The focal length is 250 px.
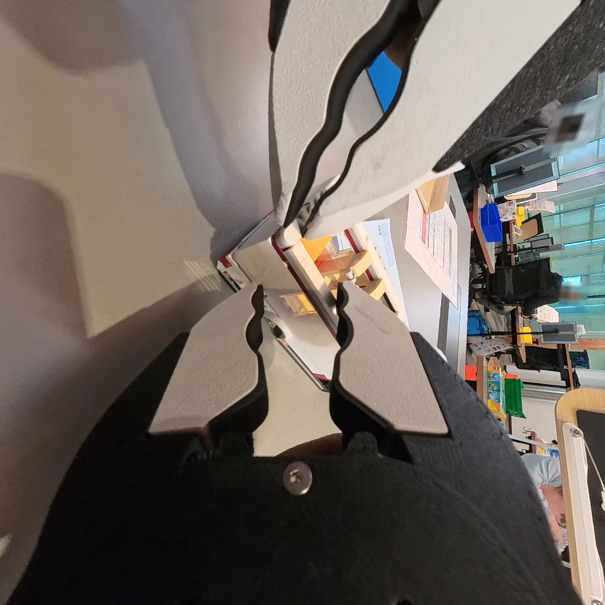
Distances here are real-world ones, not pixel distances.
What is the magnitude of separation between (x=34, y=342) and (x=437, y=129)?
162mm

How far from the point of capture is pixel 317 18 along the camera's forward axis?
0.071 m

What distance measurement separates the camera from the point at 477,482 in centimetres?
5.3

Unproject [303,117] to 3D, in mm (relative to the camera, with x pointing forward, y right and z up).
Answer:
(84, 0, 61)

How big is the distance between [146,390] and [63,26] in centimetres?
16.9

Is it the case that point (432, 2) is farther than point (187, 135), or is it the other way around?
point (187, 135)

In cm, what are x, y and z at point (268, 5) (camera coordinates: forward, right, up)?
(21.2, -2.8, 24.9)

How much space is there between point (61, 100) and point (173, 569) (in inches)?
6.83

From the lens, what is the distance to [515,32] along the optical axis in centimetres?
6.0

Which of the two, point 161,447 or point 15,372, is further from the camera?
point 15,372

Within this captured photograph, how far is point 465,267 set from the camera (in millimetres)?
651

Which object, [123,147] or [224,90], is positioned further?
[224,90]

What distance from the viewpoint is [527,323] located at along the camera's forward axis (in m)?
3.848

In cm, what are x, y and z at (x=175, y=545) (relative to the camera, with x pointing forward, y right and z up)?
(4.1, -2.1, -4.0)

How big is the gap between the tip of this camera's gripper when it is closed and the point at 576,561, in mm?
517

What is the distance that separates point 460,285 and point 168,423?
2.238 ft

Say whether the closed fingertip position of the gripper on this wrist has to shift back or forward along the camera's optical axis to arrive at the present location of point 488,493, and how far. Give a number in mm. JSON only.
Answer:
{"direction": "back", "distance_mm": 93}

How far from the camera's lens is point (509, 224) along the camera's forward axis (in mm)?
4324

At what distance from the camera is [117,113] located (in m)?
0.128

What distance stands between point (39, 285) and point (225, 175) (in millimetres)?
116

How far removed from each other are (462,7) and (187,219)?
14.0 centimetres

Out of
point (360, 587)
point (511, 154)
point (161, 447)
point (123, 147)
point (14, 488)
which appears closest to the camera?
point (360, 587)

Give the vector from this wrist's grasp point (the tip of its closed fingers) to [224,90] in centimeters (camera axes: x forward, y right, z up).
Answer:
(3.0, -5.3, 13.7)

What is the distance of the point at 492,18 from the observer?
60 millimetres

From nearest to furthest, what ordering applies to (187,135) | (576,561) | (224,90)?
(187,135), (224,90), (576,561)

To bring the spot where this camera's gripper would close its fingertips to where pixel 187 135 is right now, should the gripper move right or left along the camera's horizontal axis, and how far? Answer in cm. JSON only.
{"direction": "left", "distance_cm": 6.9}

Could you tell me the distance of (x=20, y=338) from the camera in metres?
0.098
